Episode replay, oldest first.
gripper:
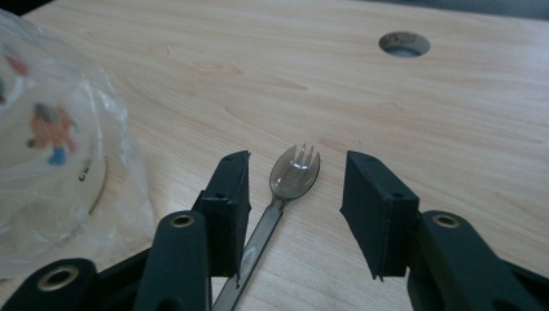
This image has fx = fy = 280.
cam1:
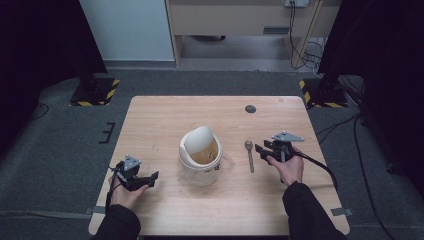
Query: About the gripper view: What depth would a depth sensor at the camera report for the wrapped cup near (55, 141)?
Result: The wrapped cup near (55, 141) sits about 16.5 centimeters away.
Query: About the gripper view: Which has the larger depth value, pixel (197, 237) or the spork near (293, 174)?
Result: The spork near (293, 174), I'd say.
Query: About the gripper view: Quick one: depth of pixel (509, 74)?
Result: Its depth is about 23.8 centimeters.
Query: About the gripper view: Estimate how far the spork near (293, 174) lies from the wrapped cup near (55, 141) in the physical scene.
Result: Around 14.6 centimeters.
